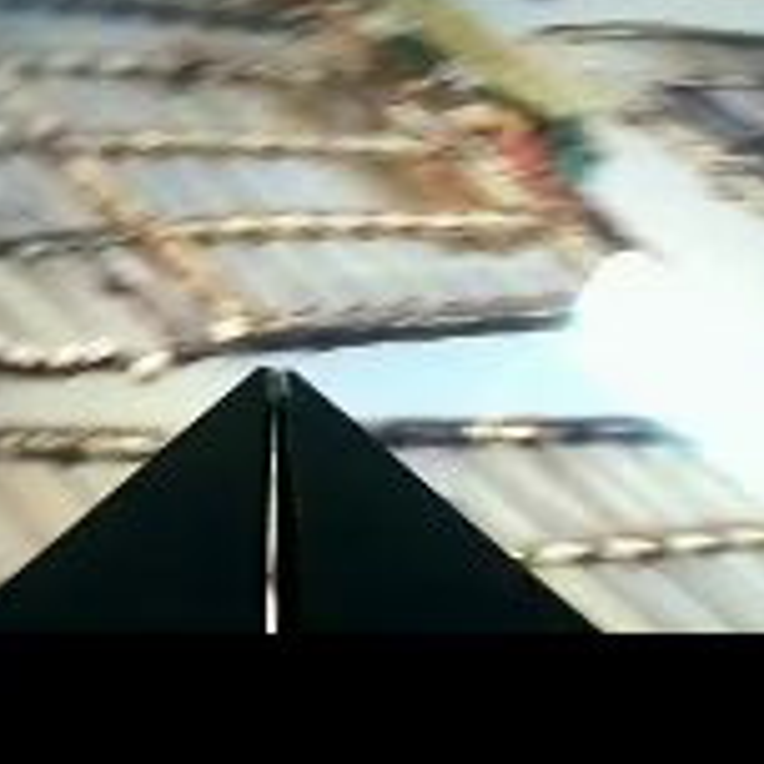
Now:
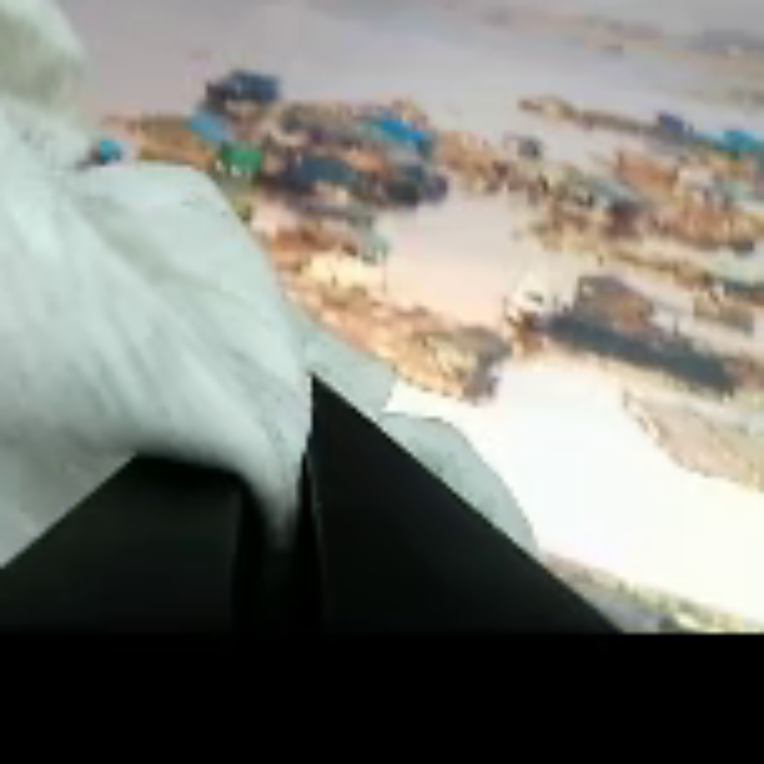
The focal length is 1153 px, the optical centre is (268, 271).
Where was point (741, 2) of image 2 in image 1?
out of view
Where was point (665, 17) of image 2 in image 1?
out of view
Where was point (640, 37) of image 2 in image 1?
out of view
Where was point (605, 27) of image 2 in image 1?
out of view
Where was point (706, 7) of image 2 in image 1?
out of view
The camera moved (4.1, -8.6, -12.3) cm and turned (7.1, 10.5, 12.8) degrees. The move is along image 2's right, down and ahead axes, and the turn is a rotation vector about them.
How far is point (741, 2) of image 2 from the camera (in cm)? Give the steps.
In image 1: out of view, so can't triangulate
Estimated depth: about 75.0 cm
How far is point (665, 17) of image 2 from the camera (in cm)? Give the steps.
In image 1: out of view, so can't triangulate
Estimated depth: about 74.6 cm
